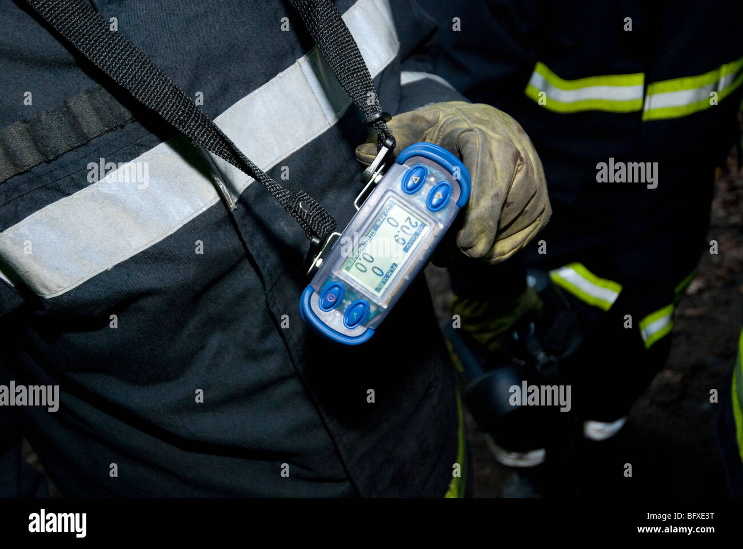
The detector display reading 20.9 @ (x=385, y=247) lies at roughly 46.7 centimetres from the camera.
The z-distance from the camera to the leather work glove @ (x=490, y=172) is 49.2 centimetres.
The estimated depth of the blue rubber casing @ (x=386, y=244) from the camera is 46.7 centimetres.
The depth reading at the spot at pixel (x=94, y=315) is 44.5 centimetres.
